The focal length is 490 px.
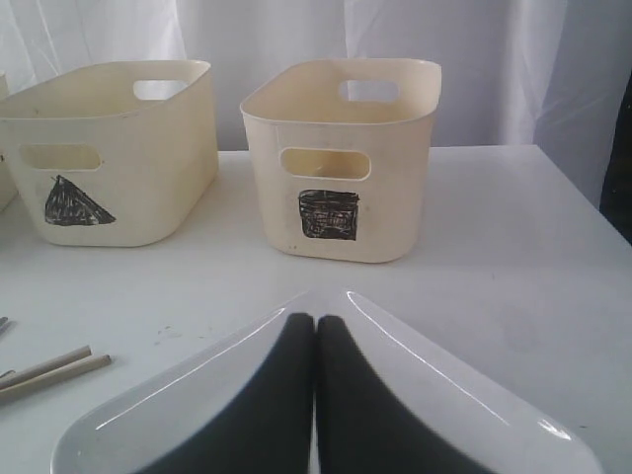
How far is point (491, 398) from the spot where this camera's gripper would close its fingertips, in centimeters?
24.7

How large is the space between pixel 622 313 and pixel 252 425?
1.401 ft

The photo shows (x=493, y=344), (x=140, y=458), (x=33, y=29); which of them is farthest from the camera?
(x=33, y=29)

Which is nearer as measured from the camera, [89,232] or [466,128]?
[89,232]

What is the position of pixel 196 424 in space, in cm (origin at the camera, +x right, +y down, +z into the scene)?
(-8.0, 13.9, 32.9)

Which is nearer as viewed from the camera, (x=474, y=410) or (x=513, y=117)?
(x=474, y=410)

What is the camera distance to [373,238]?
45.8 cm

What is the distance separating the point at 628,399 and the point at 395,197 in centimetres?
22.2

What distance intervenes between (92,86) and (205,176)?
18.9 cm

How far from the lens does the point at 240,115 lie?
78.2 centimetres

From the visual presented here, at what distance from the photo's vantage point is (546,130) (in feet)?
2.517

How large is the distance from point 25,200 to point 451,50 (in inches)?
23.92

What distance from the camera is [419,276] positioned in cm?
46.1

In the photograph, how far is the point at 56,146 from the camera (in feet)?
1.640

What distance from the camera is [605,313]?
404mm

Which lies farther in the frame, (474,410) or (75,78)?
(75,78)

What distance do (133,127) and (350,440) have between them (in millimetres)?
434

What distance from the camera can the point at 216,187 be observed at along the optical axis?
2.164 ft

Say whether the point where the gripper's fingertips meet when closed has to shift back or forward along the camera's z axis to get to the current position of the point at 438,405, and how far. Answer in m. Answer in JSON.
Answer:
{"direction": "forward", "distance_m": 0.214}

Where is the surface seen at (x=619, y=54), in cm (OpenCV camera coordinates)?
(43.6, -23.3, 70.2)

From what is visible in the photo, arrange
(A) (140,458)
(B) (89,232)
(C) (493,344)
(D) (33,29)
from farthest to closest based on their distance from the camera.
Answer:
1. (D) (33,29)
2. (B) (89,232)
3. (C) (493,344)
4. (A) (140,458)

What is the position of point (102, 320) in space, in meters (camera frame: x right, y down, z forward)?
(-0.186, 0.090, 0.430)

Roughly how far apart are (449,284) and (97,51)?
639mm

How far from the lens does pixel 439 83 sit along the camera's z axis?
0.480 metres

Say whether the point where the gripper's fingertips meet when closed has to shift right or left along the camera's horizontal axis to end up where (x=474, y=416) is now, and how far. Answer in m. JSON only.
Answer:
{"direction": "right", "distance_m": 0.105}

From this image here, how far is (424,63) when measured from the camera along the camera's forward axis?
1.847ft

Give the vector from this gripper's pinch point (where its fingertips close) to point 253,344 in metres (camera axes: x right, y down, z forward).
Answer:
(-0.047, 0.066, 0.258)
